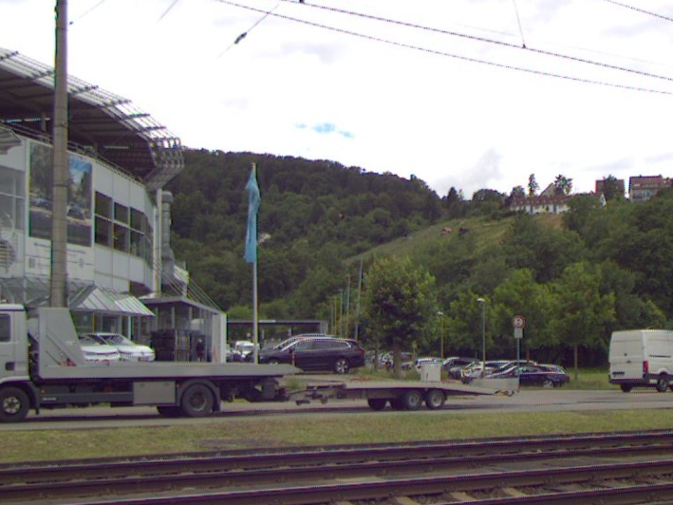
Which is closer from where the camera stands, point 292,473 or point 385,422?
point 292,473

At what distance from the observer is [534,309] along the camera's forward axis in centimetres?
5733

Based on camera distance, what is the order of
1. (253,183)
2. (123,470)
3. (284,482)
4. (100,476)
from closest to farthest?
(284,482), (100,476), (123,470), (253,183)

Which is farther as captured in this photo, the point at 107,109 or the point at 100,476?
the point at 107,109

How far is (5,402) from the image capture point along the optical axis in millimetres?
20246

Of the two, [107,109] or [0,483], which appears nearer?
[0,483]

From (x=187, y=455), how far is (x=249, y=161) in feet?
63.3

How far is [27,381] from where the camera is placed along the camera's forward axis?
2082 cm

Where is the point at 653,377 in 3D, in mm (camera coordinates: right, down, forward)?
(13396, 5079, 38881)

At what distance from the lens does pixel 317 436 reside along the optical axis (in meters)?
13.2

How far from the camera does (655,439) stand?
13059mm

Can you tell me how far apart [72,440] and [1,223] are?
28.5 meters

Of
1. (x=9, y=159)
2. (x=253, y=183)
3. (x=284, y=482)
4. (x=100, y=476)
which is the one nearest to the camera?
(x=284, y=482)

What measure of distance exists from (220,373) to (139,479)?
13376 millimetres

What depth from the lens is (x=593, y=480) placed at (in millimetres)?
9931

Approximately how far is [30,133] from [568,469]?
3504 centimetres

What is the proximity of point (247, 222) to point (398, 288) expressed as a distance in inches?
437

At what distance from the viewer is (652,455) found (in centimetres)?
1094

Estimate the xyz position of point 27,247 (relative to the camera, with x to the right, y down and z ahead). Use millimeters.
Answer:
(-13160, -172, 40193)

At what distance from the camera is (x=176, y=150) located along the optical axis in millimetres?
56525

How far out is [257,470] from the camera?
1034 centimetres

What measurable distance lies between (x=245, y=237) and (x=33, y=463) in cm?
1893

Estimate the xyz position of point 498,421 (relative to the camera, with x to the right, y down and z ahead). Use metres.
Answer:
(2.68, 2.68, 15.17)
